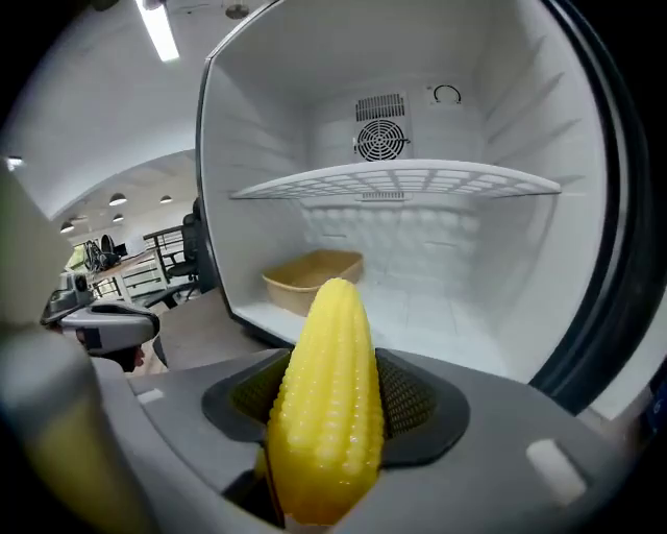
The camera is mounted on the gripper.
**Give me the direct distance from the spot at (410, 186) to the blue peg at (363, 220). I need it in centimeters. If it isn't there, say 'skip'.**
skip

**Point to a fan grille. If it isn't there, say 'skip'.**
(380, 139)

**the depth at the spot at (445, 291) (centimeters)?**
The camera is 24.2cm from the spot at (445, 291).

